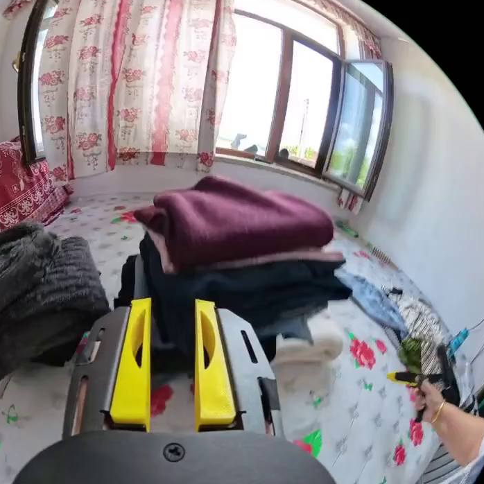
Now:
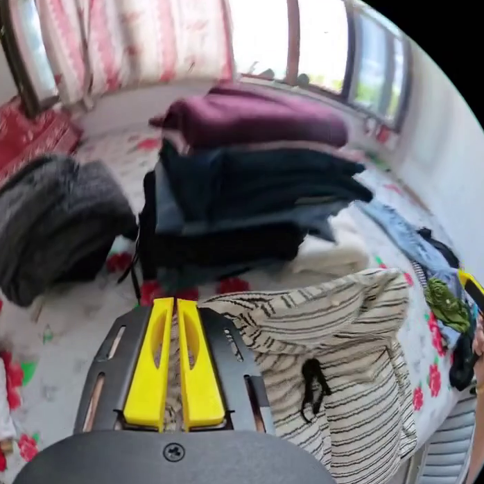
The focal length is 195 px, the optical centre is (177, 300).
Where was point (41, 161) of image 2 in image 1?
[21, 231]
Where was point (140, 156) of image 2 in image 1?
[123, 228]
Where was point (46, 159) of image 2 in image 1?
[27, 229]
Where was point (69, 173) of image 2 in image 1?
[47, 257]
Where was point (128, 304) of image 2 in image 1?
hidden
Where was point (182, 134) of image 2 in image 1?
[168, 242]
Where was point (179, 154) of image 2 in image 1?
[163, 266]
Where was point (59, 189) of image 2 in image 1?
[34, 275]
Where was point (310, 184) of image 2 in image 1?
[293, 298]
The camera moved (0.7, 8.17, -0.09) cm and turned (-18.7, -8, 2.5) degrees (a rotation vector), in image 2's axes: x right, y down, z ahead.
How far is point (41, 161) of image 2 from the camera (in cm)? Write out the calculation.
Same point in image 1: (21, 231)
Lens distortion: too large to triangulate
Estimated depth ≈ 33.3 cm
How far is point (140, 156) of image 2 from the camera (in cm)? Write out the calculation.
Same point in image 1: (123, 228)
Lens distortion: too large to triangulate
Estimated depth ≈ 87.4 cm
